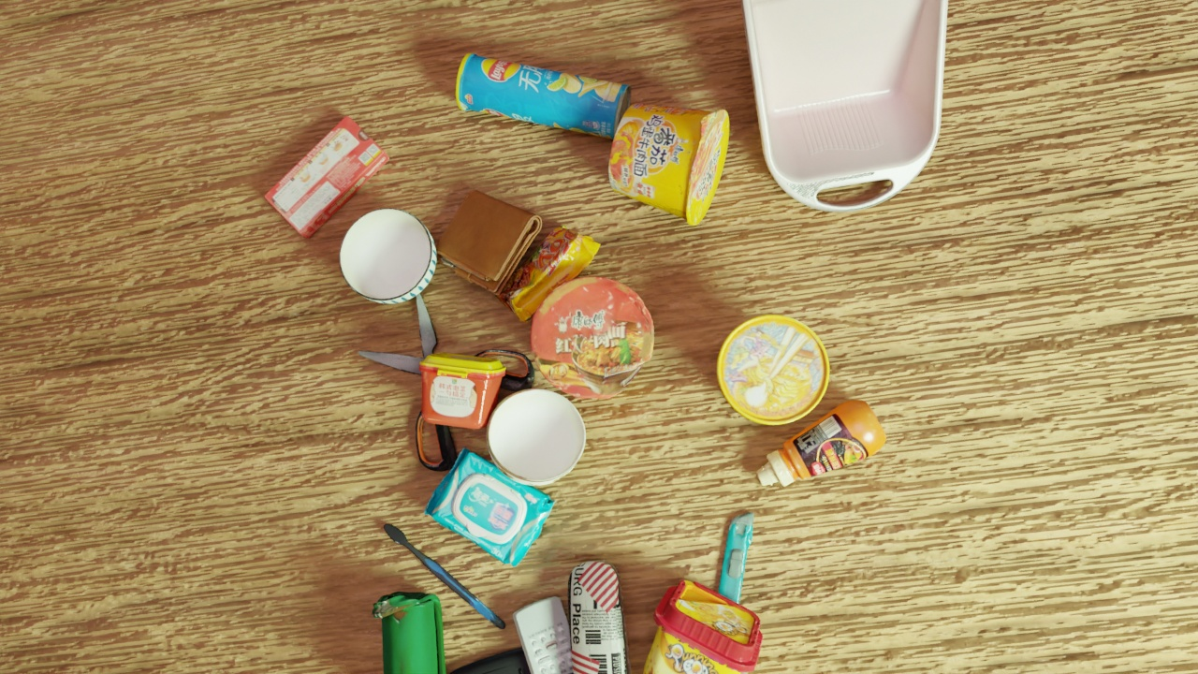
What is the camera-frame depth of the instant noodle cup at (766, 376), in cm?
96.7
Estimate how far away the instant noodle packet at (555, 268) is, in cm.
102.5
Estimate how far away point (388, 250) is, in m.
1.031
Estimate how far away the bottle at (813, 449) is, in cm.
97.7
